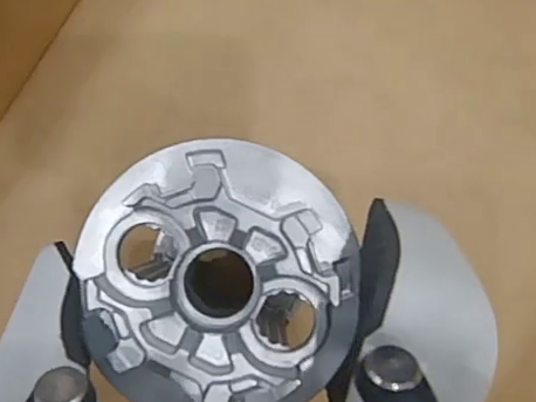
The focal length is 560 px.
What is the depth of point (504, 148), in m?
0.178
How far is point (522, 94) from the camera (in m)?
0.179
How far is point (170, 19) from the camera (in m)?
0.168
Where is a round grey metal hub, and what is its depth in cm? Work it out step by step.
Pixel: (212, 286)
Endpoints: (81, 284), (355, 284)
Span in the image = 355 − 81 = 274 px
Real span ≈ 5.2 cm
Depth = focal length × real span ÷ span in the image = 560 × 5.2 ÷ 274 = 10.6 cm
